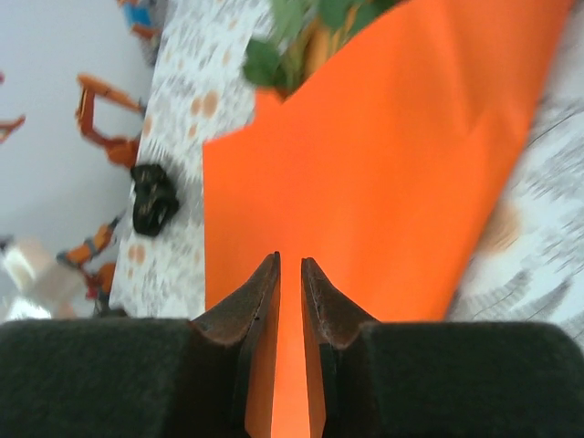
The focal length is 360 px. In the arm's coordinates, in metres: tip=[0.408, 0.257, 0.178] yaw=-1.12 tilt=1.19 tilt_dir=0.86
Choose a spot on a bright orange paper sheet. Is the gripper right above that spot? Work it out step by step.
Bright orange paper sheet: at (371, 175)
Where the gripper would land: (433, 267)
Offset right in the image ≈ -0.032 m
Offset up in the image ≈ 0.067 m
Image right, in the arm's axes = (cos(yaw), sin(yaw)) = (cos(-1.12), sin(-1.12)) = (0.436, -0.900)
Image up, in the arm's axes = (-sin(yaw), cos(yaw)) = (0.900, 0.436)
Move = offset right × image right + offset up × image up = -0.032 × (0.436, -0.900) + 0.067 × (0.900, 0.436) = (0.046, 0.058) m
New position = tip + move = (0.408, 0.257) + (0.046, 0.058) = (0.454, 0.315) m
Length of the move = √(0.046² + 0.058²) = 0.074 m
Lined up (within 0.02 m)? 0.074 ≥ 0.02, so no
